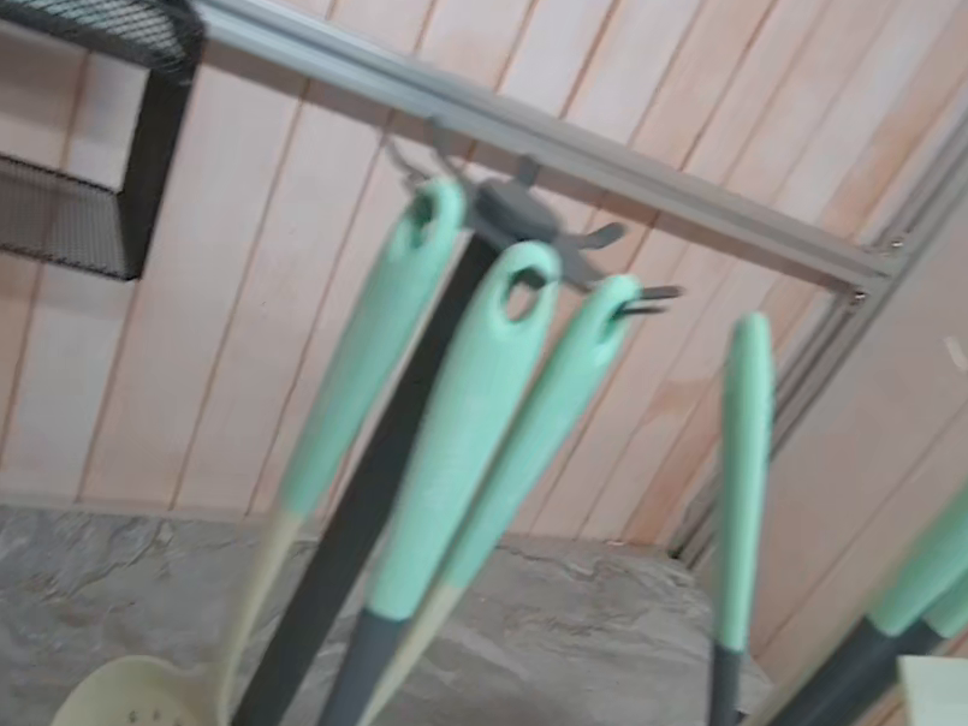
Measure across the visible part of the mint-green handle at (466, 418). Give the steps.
Real span ≈ 11.2 cm
Endpoints: (385, 618), (538, 243)
Apparent span = sqrt((538 - 385)^2 + (618 - 243)^2) = 405 px
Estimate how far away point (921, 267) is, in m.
0.812
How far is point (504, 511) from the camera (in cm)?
24.7
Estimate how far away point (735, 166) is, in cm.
72.2
